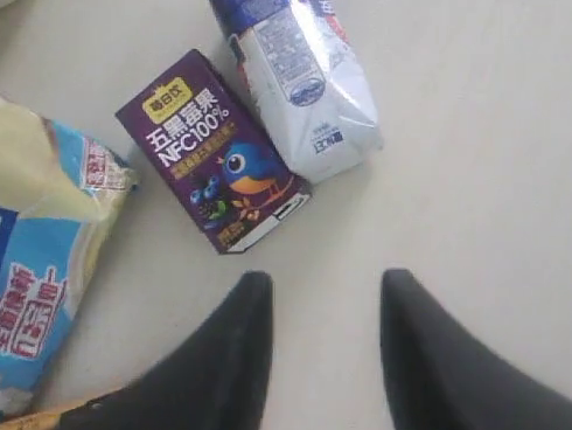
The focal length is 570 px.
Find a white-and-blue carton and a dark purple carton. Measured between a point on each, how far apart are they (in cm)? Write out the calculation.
White-and-blue carton: at (292, 56), depth ≈ 24.1 cm
Dark purple carton: at (211, 150), depth ≈ 26.1 cm
Offset across the image ≈ 5.3 cm
Depth offset = 26.1 − 24.1 = 2.0 cm
Distance = √(offset across the image² + depth offset²) = √(5.3² + 2.0²) = 5.7 cm
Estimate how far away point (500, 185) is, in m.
0.276
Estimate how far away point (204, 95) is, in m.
0.263
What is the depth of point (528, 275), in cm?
26.9
